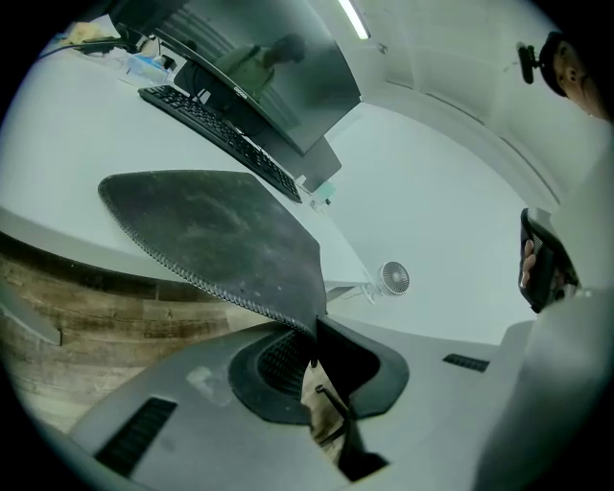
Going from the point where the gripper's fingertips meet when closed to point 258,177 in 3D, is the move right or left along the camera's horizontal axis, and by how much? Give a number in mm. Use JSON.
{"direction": "left", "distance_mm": 118}

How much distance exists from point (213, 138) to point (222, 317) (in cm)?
96.2

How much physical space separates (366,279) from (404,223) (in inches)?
34.42

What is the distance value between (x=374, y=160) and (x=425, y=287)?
52.40 inches

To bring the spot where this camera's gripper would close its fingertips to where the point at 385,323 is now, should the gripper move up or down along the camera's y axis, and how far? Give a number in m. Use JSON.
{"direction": "down", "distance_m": 0.637}

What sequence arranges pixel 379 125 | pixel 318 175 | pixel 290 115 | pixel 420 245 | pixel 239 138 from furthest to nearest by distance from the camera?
pixel 379 125, pixel 420 245, pixel 318 175, pixel 290 115, pixel 239 138

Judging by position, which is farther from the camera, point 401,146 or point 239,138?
point 401,146

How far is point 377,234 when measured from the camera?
119.1 cm

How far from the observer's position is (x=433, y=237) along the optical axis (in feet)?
3.238

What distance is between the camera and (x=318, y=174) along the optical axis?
716 millimetres

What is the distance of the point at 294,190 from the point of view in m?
0.388

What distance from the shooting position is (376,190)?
1.292m

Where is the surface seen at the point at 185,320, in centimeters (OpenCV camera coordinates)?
(-66.9, 41.8, 59.2)

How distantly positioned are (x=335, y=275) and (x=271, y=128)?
0.540 metres

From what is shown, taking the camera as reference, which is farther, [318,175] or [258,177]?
[318,175]

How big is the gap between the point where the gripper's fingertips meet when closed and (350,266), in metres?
0.395

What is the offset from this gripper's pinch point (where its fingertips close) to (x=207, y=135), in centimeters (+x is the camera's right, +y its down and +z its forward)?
(-18.9, -24.7, 8.2)

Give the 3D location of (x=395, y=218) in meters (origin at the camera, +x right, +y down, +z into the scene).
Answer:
(0.759, -0.227, 1.155)

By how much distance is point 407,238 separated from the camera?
107.7cm

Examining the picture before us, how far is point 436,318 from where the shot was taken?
88.8 cm

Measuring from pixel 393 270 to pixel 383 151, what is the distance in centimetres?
146.6

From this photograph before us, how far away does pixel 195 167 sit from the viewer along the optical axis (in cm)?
14.3

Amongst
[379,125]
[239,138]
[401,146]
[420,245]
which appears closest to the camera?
[239,138]

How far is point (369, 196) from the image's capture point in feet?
4.300

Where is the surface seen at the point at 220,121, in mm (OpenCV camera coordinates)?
(-201, -278, 239)

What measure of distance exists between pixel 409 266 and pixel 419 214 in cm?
45.7

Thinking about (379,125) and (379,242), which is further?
(379,125)
